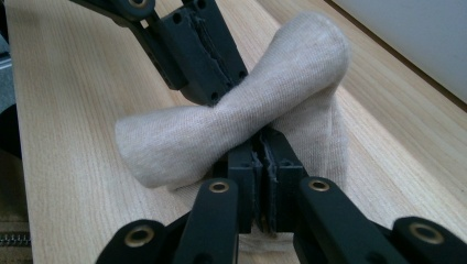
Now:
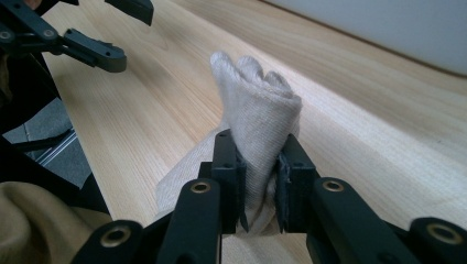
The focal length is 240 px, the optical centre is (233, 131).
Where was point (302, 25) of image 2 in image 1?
[336, 19]
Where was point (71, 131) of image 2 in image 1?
[8, 55]
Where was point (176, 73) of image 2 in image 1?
hidden
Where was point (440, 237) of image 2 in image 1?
on the gripper
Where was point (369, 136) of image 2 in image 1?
[387, 161]
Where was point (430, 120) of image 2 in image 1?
[455, 164]
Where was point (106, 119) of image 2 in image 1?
[61, 37]
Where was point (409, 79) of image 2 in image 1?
[439, 114]
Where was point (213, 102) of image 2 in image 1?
hidden
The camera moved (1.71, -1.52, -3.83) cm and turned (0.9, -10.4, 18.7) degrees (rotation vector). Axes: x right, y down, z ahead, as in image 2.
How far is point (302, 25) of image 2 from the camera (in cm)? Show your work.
Same point in image 1: (336, 19)
Lens distortion: small
Without the rotation = (336, 19) rotated by (-0.9, 10.4, -18.7) degrees = (344, -22)
Parallax in y = -22 − 25 = -47 px
Pixels from centre = -22 − 131 = -153 px
Depth = (focal length × move down − pixels from centre × move ahead) / parallax = (240 × (-1.52) − (-153) × (-3.83)) / (-47) = (-364.8 − 585.99) / (-47) = -950.79 / (-47) = 20.2 cm
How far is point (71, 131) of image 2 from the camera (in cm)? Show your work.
Same point in image 1: (8, 55)
Lens distortion: small
Without the rotation = (8, 55) rotated by (-0.9, 10.4, -18.7) degrees = (69, 128)
Parallax in y = 128 − 131 = -3 px, too small to triangulate
Depth ≈ 126.3 cm
